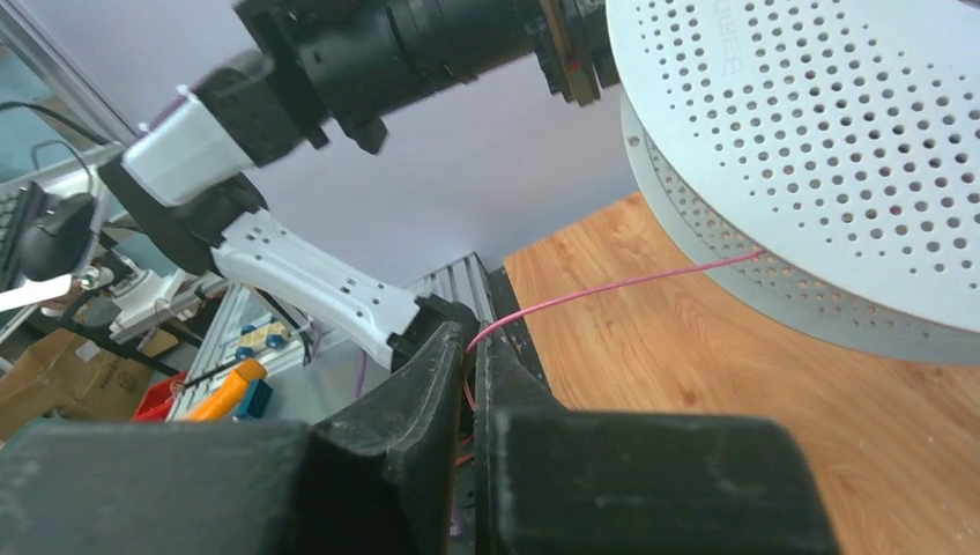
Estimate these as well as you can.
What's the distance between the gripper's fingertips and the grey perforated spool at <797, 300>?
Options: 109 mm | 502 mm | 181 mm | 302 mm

109 mm

